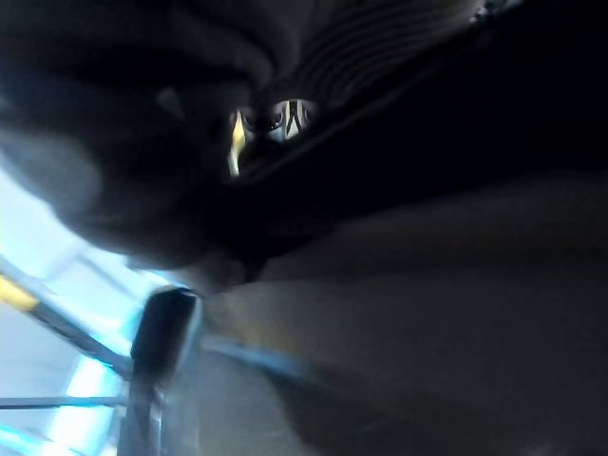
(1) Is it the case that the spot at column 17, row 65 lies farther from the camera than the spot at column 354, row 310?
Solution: No.
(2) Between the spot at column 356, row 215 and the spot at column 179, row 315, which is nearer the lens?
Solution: spot at column 356, row 215
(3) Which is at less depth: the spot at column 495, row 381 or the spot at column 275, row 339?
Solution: spot at column 495, row 381
